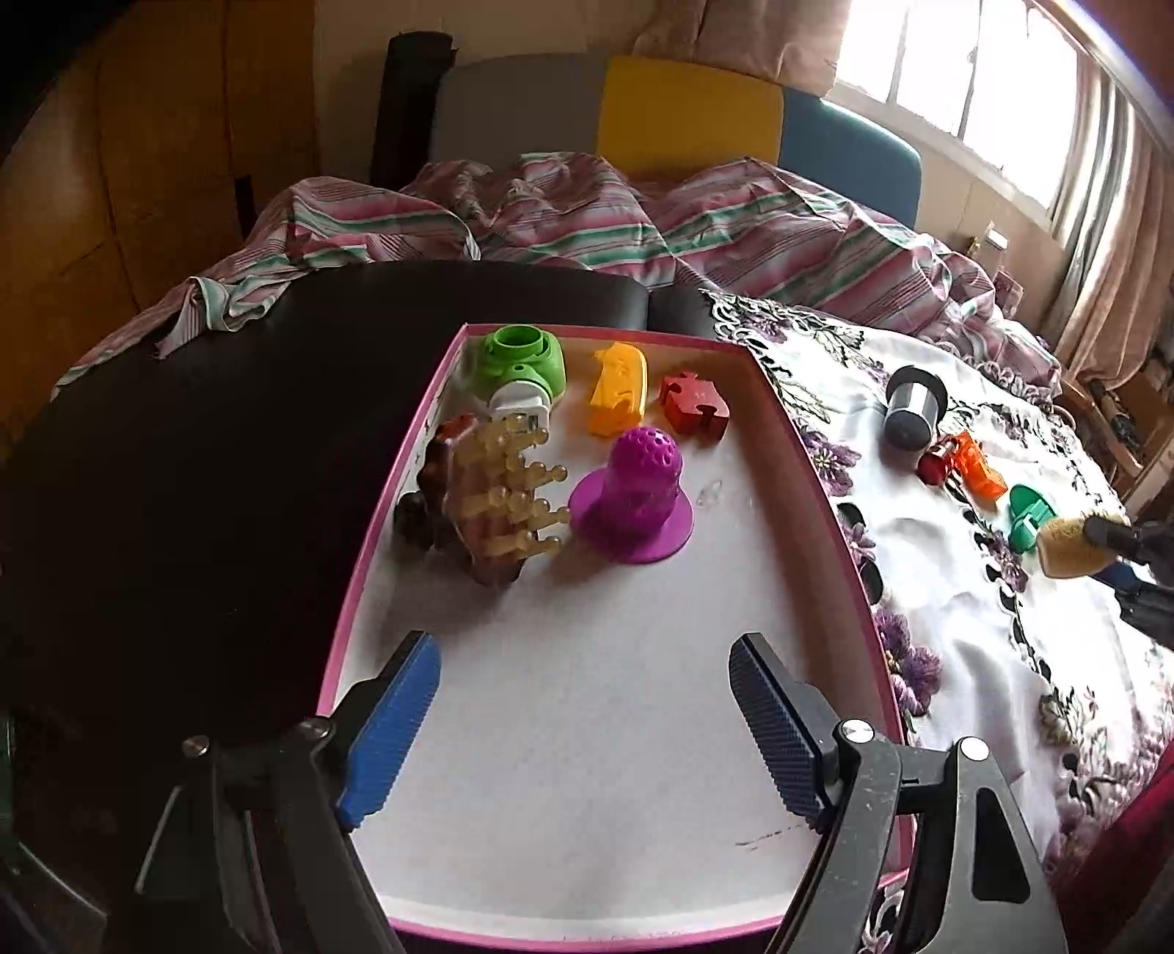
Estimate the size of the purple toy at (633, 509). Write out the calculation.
Physical size ~ 5.3 cm
Edge pixels: (598, 551), (681, 456)
Size in pixels = sqrt((681 - 598)**2 + (551 - 456)**2) = 126 px
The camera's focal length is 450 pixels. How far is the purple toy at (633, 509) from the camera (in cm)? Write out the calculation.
Distance from the camera = focal length * physical size / size in pixels = 450 * 5.3 / 126 = 18.9 cm
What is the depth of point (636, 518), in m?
0.187
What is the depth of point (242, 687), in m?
0.142
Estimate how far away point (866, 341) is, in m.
0.388
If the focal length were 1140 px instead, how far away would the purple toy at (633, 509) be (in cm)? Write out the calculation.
Distance from the camera = focal length * physical size / size in pixels = 1140 * 5.3 / 126 = 48.0 cm
